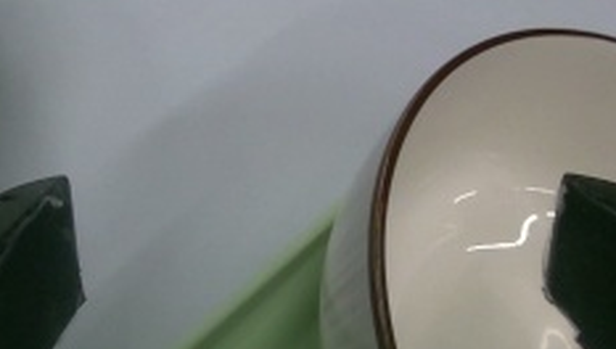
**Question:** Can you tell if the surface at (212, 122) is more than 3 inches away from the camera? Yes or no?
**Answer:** Yes

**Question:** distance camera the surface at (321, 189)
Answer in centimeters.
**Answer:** 16.4 centimeters

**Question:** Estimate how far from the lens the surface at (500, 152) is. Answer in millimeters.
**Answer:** 147 millimeters

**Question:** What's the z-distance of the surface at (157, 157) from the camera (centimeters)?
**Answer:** 15.1 centimeters

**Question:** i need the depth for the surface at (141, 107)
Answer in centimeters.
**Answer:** 15.5 centimeters

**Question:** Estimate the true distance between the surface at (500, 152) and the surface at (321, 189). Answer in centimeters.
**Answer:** 4.8 centimeters

